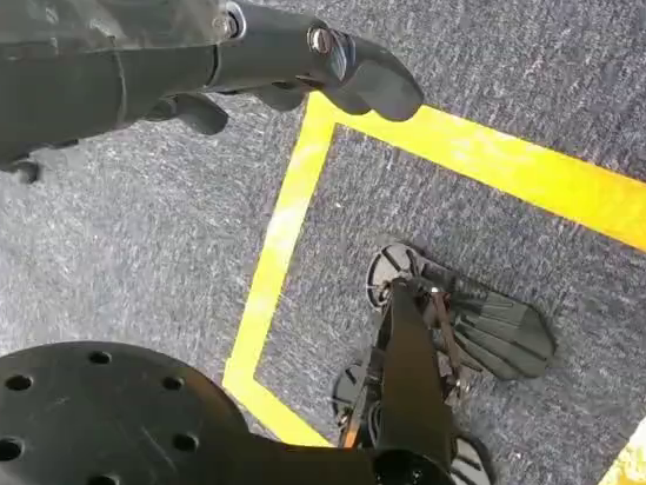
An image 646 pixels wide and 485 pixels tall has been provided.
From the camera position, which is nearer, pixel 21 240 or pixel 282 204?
pixel 282 204

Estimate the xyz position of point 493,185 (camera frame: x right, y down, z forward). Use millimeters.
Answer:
(124, -41, 378)

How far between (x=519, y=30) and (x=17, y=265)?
28.72 inches

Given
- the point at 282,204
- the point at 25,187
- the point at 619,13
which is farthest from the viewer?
the point at 25,187

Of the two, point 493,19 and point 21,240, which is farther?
point 21,240

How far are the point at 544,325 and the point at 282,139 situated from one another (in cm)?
27.3

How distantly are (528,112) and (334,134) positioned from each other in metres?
0.15

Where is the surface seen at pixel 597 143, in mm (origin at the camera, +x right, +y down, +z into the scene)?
(181, -65, 343)

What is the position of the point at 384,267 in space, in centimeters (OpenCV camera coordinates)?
(5.0, 2.1, 42.2)

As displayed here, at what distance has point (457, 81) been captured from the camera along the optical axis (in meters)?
0.39

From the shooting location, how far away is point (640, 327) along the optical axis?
1.097 feet

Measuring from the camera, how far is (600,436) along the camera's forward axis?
0.35 m

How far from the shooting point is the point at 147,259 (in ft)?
1.92

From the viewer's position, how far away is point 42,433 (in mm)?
115

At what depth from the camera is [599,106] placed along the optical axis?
0.34 m

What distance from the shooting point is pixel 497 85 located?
37.3cm

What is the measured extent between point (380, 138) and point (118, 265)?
0.37 m

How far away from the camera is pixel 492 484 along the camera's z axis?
0.39 metres

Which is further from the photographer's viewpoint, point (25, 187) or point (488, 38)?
point (25, 187)

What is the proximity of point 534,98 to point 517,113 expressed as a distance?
0.048ft

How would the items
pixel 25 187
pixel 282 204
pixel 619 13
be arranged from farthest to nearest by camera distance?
pixel 25 187, pixel 282 204, pixel 619 13

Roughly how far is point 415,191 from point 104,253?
1.363ft

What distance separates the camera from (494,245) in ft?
1.25
